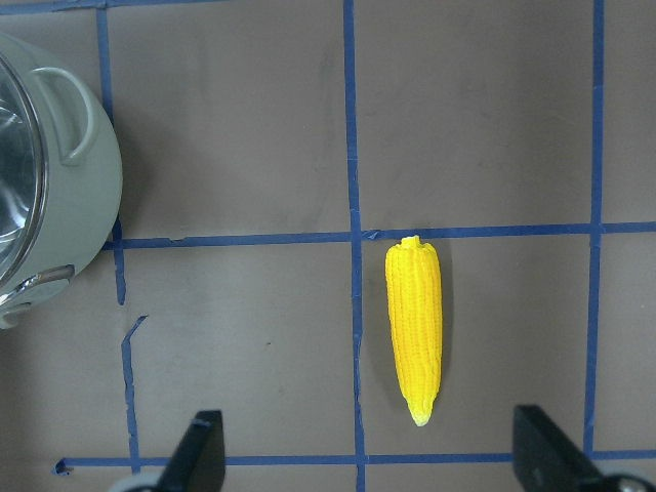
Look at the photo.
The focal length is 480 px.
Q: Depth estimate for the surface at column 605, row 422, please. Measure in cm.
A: 47.5
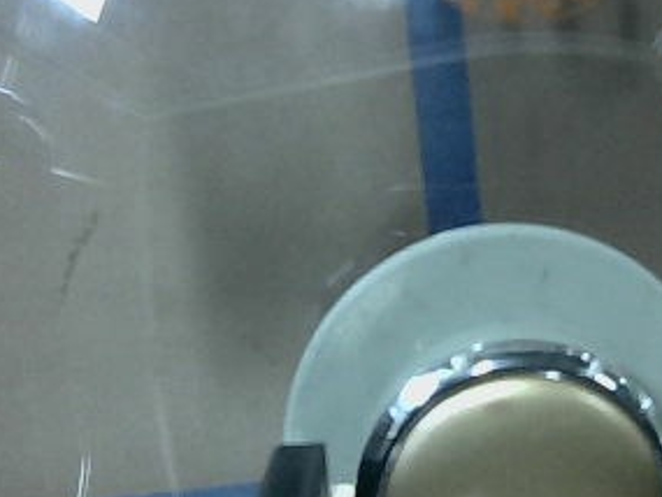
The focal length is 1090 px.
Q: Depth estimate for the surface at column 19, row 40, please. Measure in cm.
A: 19.3
